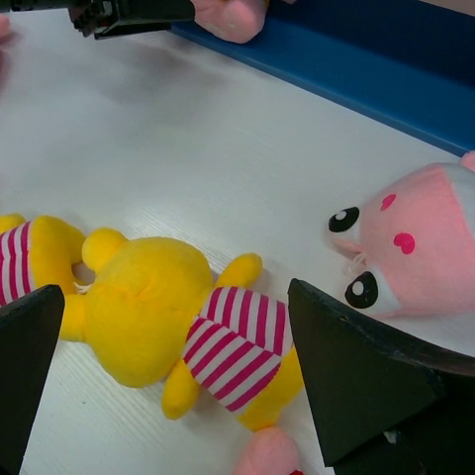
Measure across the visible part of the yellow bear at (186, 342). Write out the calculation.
Physical size: about 12.4 cm
Edge pixels: (172, 419), (203, 256)
Size in the image = sqrt((203 - 172)^2 + (419 - 256)^2) = 166 px
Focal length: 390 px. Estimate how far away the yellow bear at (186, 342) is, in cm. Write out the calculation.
Distance = focal length * physical size / size in the image = 390 * 12.4 / 166 = 29.1 cm
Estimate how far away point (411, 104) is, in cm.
35.2
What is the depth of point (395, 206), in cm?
27.1
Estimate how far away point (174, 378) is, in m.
0.286
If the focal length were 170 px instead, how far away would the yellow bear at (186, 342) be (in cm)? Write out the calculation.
Distance = focal length * physical size / size in the image = 170 * 12.4 / 166 = 12.7 cm
